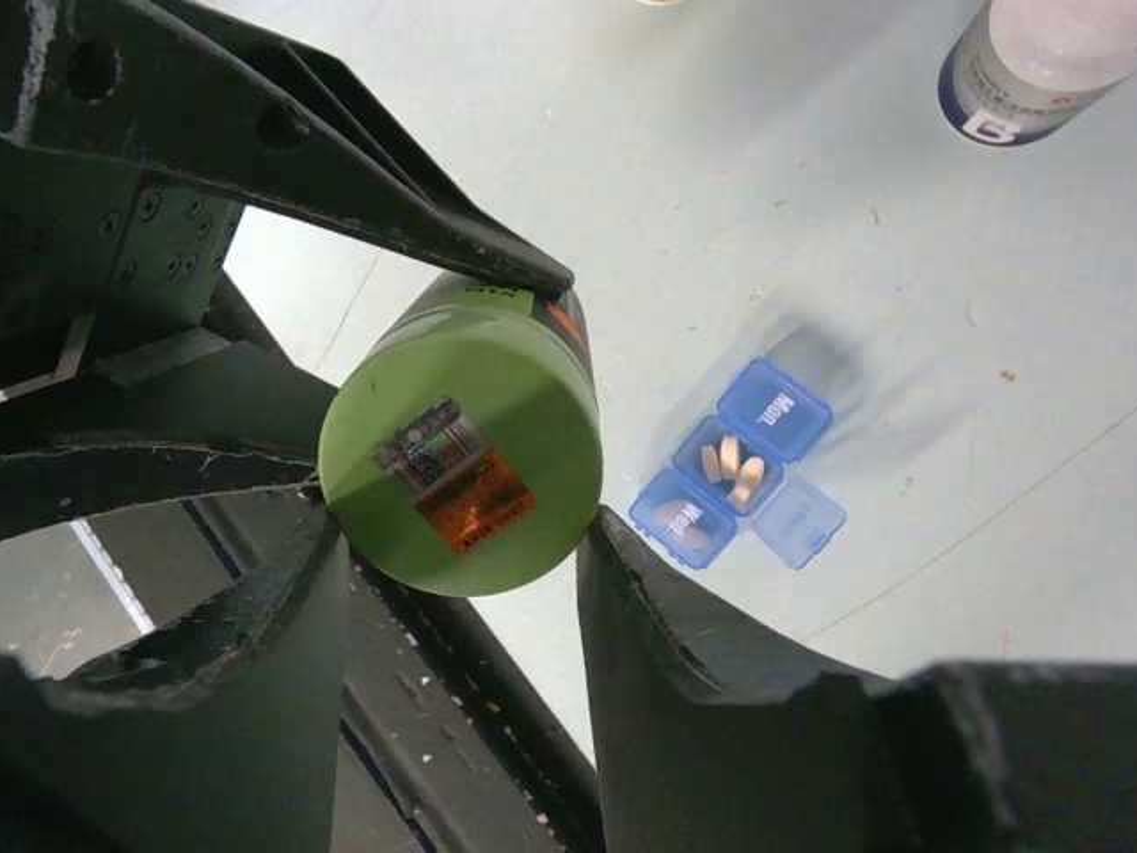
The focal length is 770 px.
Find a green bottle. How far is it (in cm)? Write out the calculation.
Pixel: (462, 436)
Opposite edges: (328, 413), (601, 460)
Apparent span = sqrt((601 - 328)^2 + (460 - 413)^2) = 277 px
Physical span: about 4.6 cm
Distance from the camera = focal length * physical span / apparent span = 770 * 4.6 / 277 = 12.8 cm
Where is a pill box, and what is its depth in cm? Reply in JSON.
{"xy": [771, 413], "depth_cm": 30.3}
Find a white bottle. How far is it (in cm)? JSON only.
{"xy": [1043, 54], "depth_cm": 23.3}
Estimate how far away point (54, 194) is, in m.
0.121
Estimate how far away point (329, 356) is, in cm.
38.2
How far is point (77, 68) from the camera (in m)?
0.093
